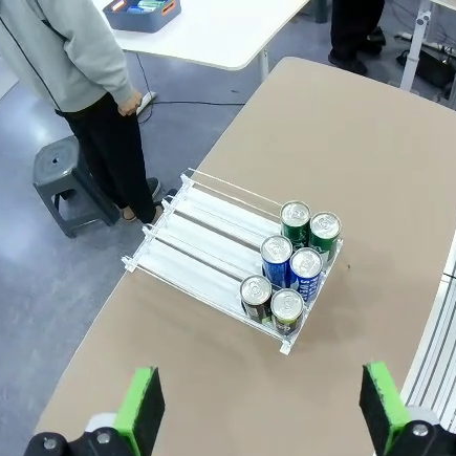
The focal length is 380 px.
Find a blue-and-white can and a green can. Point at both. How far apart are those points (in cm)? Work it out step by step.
Blue-and-white can: at (306, 261), depth ≈ 59.3 cm
Green can: at (295, 215), depth ≈ 62.8 cm
Difference across the image ≈ 7.8 cm
Depth difference = 62.8 - 59.3 = 3.5 cm
Straight-line distance = √(difference across the image² + depth difference²) = √(7.8² + 3.5²) = 8.5 cm
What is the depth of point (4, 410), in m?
1.46
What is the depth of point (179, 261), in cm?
75.6
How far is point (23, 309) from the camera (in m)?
1.69
